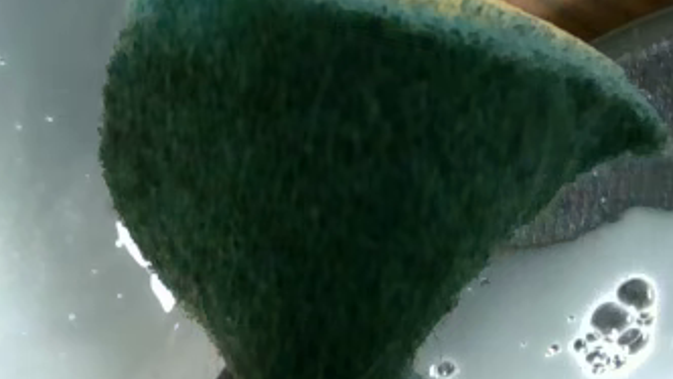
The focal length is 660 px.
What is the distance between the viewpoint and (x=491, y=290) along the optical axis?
0.889ft

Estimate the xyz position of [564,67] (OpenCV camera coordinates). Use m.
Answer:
(0.026, -0.014, 0.074)

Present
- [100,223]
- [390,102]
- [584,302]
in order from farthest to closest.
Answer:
[584,302], [100,223], [390,102]

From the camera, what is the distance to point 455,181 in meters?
0.07

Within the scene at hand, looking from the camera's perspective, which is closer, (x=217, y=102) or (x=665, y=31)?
(x=217, y=102)

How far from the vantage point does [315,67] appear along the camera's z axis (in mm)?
68

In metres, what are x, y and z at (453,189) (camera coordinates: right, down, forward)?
(0.013, 0.000, 0.073)

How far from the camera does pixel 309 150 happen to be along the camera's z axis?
70mm

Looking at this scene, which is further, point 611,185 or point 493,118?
point 611,185

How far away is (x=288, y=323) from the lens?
0.239 feet

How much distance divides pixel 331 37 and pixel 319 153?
0.01 metres

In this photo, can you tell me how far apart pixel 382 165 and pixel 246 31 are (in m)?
0.02

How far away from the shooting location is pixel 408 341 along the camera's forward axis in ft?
0.25

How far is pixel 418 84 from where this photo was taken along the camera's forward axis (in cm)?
6.9

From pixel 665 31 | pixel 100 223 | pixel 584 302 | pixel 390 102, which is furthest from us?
pixel 584 302

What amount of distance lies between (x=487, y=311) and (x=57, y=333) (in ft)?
0.57

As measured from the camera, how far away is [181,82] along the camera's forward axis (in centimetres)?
7.1

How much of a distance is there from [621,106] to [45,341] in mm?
249

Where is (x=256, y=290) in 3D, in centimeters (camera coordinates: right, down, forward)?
(-0.9, 1.1, 7.3)

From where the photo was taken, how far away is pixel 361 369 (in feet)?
0.24

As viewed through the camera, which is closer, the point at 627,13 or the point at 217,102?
the point at 217,102

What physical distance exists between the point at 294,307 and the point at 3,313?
229 millimetres

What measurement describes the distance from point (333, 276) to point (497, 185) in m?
0.02
